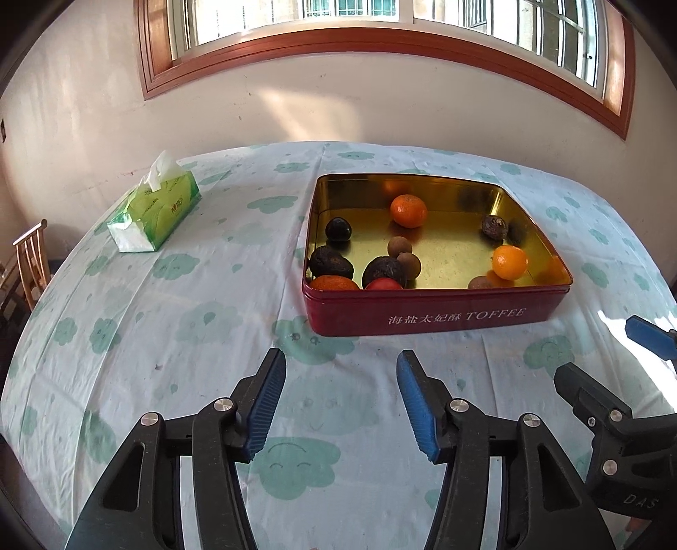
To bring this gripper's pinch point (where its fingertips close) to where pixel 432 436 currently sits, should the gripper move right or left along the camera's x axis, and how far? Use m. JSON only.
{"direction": "right", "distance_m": 0.029}

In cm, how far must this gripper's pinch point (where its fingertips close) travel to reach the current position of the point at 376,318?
5.7

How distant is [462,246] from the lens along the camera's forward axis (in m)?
0.265

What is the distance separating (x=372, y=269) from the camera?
0.208 meters

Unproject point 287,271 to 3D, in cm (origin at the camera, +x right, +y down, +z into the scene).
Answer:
(-5.1, -1.4, 24.6)

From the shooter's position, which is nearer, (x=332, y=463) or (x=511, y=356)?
(x=332, y=463)

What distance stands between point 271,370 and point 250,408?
0.025 metres

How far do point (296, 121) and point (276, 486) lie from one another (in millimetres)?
712

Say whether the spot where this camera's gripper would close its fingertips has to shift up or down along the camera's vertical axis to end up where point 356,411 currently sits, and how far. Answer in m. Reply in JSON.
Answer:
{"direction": "down", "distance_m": 0.048}

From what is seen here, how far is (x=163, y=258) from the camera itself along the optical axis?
0.885 ft

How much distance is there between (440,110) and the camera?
0.499 m

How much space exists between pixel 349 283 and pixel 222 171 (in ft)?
1.358

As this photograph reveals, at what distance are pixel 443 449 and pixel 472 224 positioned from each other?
11.73 inches

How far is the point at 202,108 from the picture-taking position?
0.531m

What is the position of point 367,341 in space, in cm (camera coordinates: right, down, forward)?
(2.1, 4.2, 19.4)

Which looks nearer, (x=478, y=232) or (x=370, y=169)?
(x=478, y=232)

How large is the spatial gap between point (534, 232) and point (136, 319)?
0.430 meters

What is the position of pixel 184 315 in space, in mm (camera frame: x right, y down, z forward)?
(-146, 27, 212)

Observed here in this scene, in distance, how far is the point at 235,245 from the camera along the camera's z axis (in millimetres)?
277

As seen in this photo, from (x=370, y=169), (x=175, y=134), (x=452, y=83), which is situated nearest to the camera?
(x=370, y=169)

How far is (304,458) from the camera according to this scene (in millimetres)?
137

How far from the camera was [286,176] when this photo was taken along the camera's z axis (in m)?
0.392

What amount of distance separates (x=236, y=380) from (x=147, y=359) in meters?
0.096

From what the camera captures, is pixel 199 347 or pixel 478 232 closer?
pixel 199 347

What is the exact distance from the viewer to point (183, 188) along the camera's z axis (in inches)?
12.27

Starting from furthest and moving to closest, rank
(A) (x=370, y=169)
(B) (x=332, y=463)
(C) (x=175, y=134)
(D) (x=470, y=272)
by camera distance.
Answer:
(C) (x=175, y=134)
(A) (x=370, y=169)
(D) (x=470, y=272)
(B) (x=332, y=463)

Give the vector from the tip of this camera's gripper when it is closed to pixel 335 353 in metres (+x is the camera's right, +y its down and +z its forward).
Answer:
(-0.003, 0.015, 0.058)
